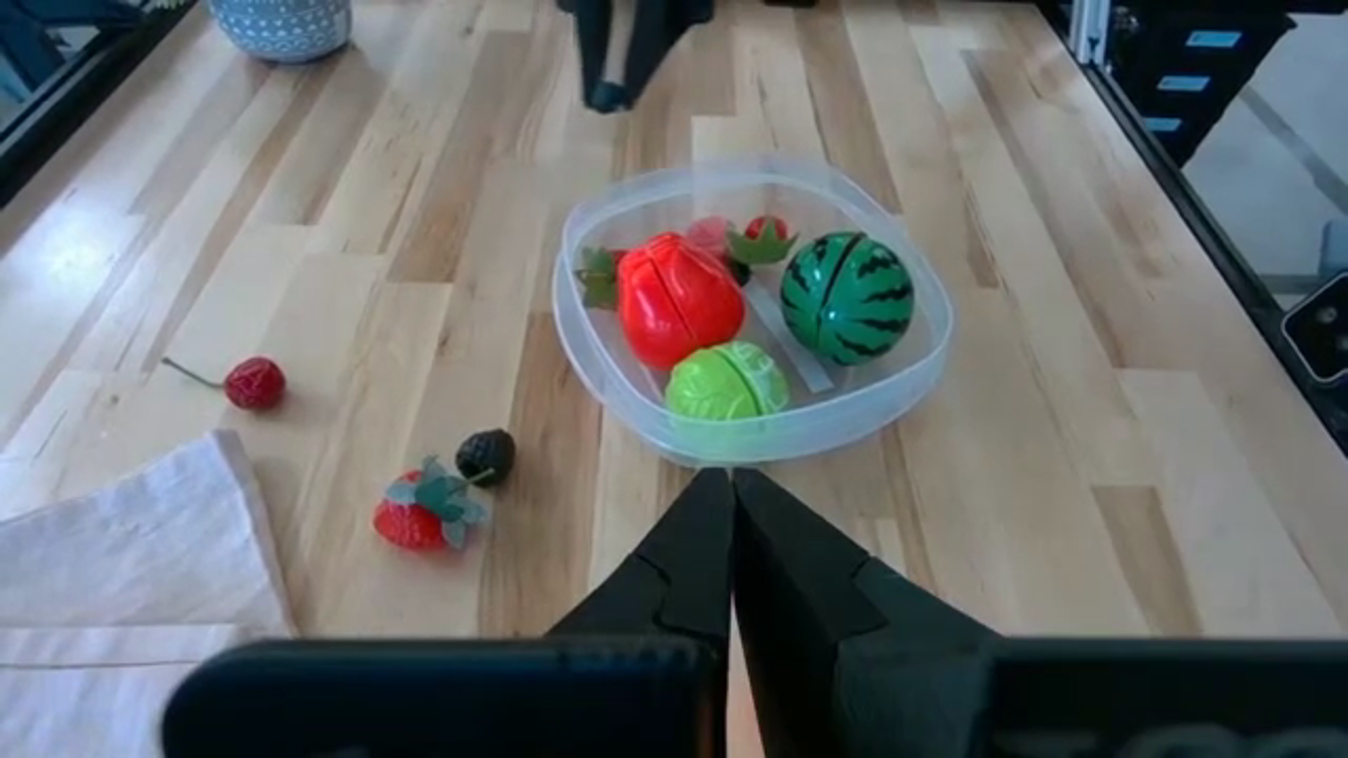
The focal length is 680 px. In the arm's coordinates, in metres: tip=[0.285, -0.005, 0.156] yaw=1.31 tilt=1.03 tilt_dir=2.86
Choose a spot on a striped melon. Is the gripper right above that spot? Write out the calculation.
Striped melon: pixel (845, 283)
Spot straight below the gripper: (695, 743)
Offset right in the picture ≈ 0.065 m
Offset up in the picture ≈ 0.170 m
Picture right, in the arm's axes = (cos(yaw), sin(yaw)) = (cos(1.31), sin(1.31)) = (0.258, 0.966)
Picture up, in the arm's axes = (-sin(yaw), cos(yaw)) = (-0.966, 0.258)
Move = offset right * picture right + offset up * picture up = 0.065 * (0.258, 0.966) + 0.170 * (-0.966, 0.258) = (-0.147, 0.107) m
Goal = tip + move = (0.285, -0.005) + (-0.147, 0.107) = (0.138, 0.102) m
Distance to move = sqrt((-0.147)^2 + 0.107^2) = 0.182 m
Lined up (within 0.02 m)? 0.182 >= 0.02, so no
